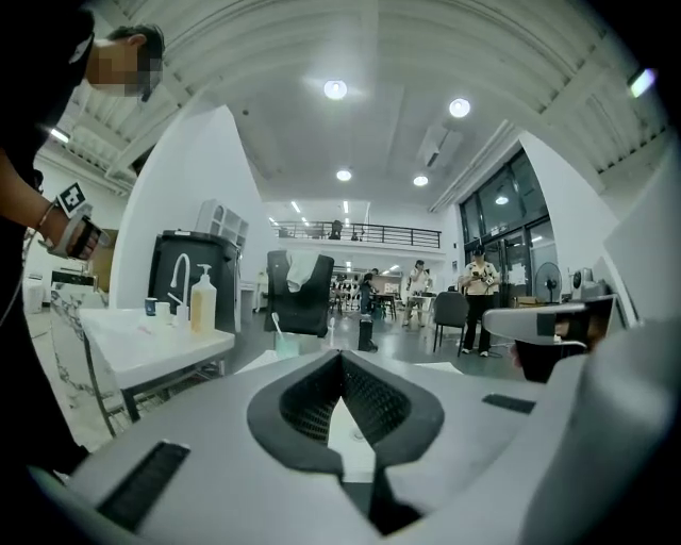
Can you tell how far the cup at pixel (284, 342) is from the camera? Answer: 0.46 metres
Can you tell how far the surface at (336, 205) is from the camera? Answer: 6.54 metres
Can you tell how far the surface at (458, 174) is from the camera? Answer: 4.08 metres
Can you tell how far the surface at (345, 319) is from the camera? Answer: 3.86 metres
